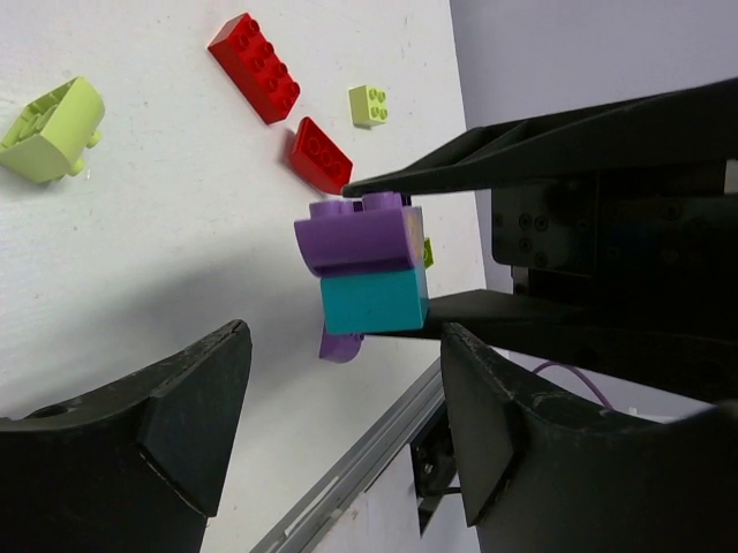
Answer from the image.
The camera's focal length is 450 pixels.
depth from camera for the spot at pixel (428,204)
0.562 m
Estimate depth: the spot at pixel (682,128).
0.121 m
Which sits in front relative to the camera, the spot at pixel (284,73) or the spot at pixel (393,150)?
the spot at pixel (284,73)
